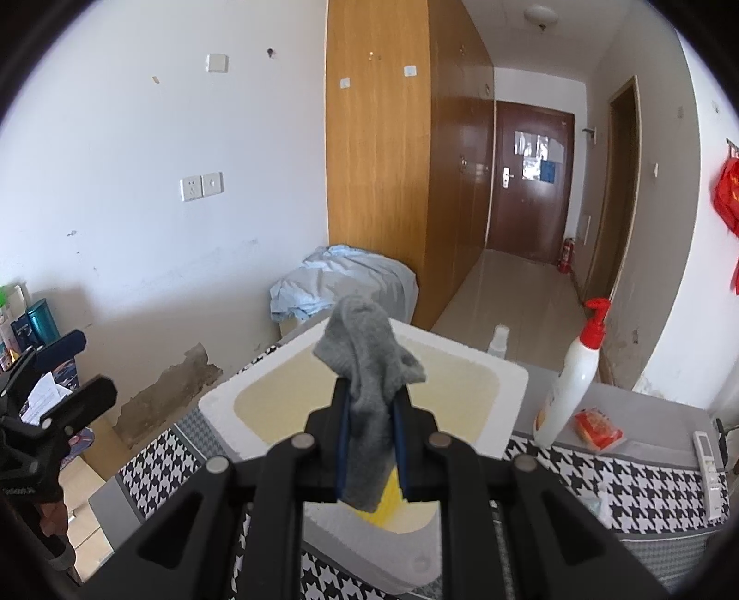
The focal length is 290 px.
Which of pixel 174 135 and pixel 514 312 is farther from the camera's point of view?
pixel 514 312

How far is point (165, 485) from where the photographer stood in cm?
23.1

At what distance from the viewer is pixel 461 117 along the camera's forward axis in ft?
4.685

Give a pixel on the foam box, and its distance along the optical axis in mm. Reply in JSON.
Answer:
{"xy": [508, 374], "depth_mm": 192}

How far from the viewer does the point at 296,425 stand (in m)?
0.229

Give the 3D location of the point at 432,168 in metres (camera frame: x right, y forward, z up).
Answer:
(0.289, 1.178, 0.680)

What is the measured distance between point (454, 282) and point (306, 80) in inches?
70.13

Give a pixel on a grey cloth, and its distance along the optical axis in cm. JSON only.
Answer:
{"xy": [370, 369], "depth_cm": 10.3}

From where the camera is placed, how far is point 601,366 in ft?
4.548

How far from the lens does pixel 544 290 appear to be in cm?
246.4

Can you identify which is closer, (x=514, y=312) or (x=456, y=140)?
(x=456, y=140)

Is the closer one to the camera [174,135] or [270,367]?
[270,367]

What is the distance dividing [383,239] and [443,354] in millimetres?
1295

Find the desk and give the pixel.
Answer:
[647, 466]

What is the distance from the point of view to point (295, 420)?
8.95 inches

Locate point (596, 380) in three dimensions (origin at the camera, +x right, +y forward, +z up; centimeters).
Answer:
(143.2, 132.5, -41.9)

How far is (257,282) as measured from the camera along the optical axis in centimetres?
123.8

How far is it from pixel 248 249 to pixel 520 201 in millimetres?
3268

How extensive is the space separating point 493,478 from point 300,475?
5.4 cm

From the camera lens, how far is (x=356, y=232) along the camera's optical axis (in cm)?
150.8
